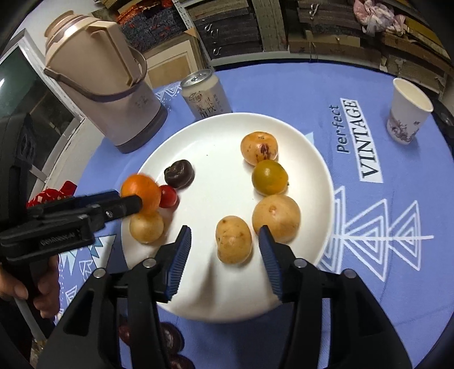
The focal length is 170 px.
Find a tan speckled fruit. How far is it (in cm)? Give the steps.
Location: (233, 239)
Edges: (231, 215), (236, 264)
Size in the image = √((236 − 231)² + (264 − 215)²) = 49 px
Actual size ≈ 4.3 cm
Depth = focal length × actual size ÷ size in the image = 170 × 4.3 ÷ 49 = 14.9 cm
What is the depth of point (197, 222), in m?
0.202
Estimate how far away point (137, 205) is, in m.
0.149
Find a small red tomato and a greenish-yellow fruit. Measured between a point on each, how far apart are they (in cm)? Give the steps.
Small red tomato: at (168, 196), depth ≈ 20.6 cm
Greenish-yellow fruit: at (269, 177), depth ≈ 16.4 cm
Offset across the image ≈ 11.3 cm
Depth offset = 20.6 − 16.4 = 4.2 cm
Straight-line distance = √(offset across the image² + depth offset²) = √(11.3² + 4.2²) = 12.1 cm
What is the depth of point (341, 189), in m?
0.168
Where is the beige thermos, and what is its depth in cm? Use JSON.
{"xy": [102, 85], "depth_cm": 21.0}
